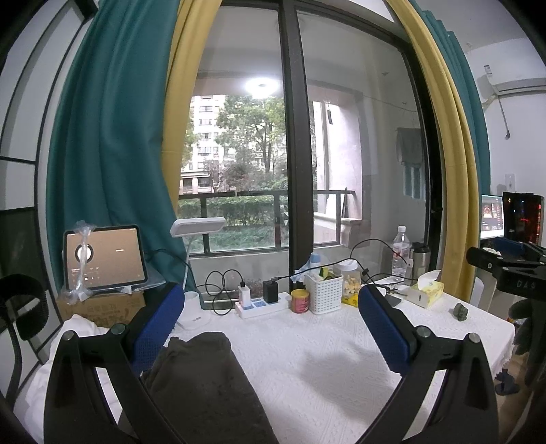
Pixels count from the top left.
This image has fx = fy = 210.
Prompt: Distance between pixel column 405, row 206 and pixel column 137, row 182 please
Use centimeters. A rough figure will do. Spell it out.
Response: one hundred seven centimetres

Prompt: Using depth, how far is pixel column 379, row 85 from pixel column 312, row 379, in centimeters? A rough figure will do. Spell it out.
Response: one hundred fifteen centimetres

Prompt: What is the depth value of pixel column 405, row 206, in centimeters? A rough figure will do. Spell it out.
Response: eighty-six centimetres

Prompt: I'm wondering how far pixel column 210, row 386 is from pixel column 202, row 259. Use centimeters. A rough figure will do. Spell it out.
Response: forty-three centimetres

Prompt: i need the depth for pixel column 137, row 182
Use centimeters. A rough figure will do. Spell it out.
Response: forty-five centimetres

